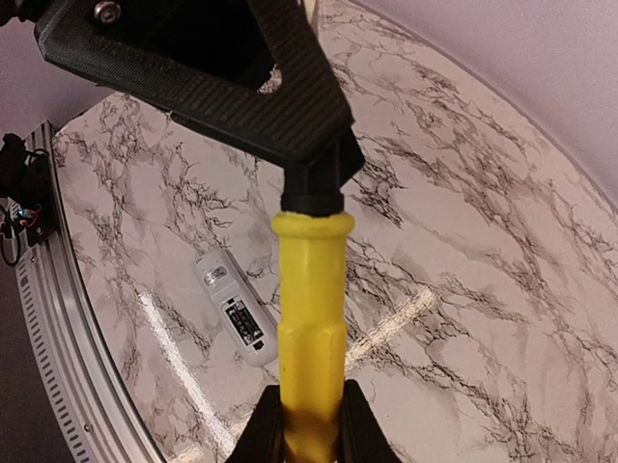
Depth of point (514, 262) from the viewer? No need to be exact. Reply in plain English.
Answer: Roughly 354 mm from the viewpoint.
depth of point (240, 415)
No need to be exact. Reply in plain English.
Answer: 311 mm.
Estimate how far point (514, 262) lies from point (76, 209) in the physical scene. No need to be exact. Reply in plain English.
Answer: roughly 628 mm
Please tell me the depth of point (403, 285) as seen from the camera. No need to be exact. Reply in plain English.
Answer: Roughly 357 mm from the viewpoint.
which one is more distant point (76, 209) or point (572, 255)
Reply in plain English.
Answer: Point (76, 209), by depth.
